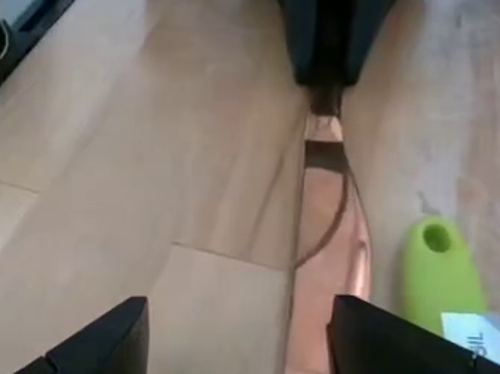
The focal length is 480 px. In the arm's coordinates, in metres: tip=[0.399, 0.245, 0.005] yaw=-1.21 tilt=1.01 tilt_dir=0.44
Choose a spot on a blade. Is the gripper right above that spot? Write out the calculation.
Blade: pixel (319, 319)
Spot straight below the gripper: (242, 334)
Offset right in the picture ≈ 0.018 m
Offset up in the picture ≈ 0.003 m
Picture right, in the arm's axes = (cos(yaw), sin(yaw)) = (cos(-1.21), sin(-1.21)) = (0.353, -0.936)
Picture up, in the arm's axes = (-sin(yaw), cos(yaw)) = (0.936, 0.353)
Move = offset right × picture right + offset up × picture up = 0.018 × (0.353, -0.936) + 0.003 × (0.936, 0.353) = (0.009, -0.016) m
Target = tip + move = (0.399, 0.245) + (0.009, -0.016) = (0.408, 0.229) m
Length of the move = √(0.009² + (-0.016)²) = 0.018 m
Lined up (within 0.02 m)? 0.018 < 0.02, so yes
